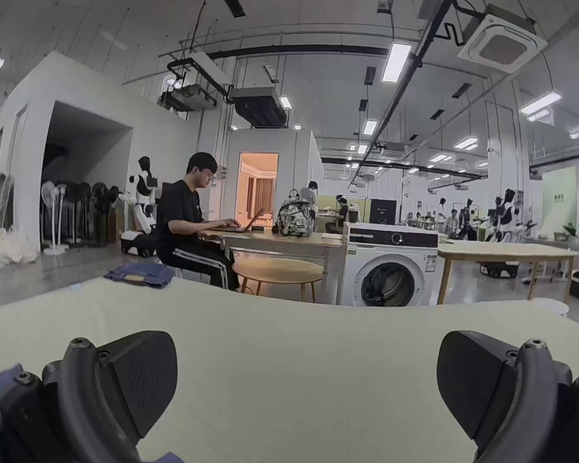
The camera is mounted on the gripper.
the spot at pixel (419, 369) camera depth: 49 cm.
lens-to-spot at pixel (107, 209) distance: 358 cm.
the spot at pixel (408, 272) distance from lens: 137 cm.
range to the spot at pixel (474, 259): 129 cm.
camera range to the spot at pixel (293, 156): 632 cm.
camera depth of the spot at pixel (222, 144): 618 cm.
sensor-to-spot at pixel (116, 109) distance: 349 cm.
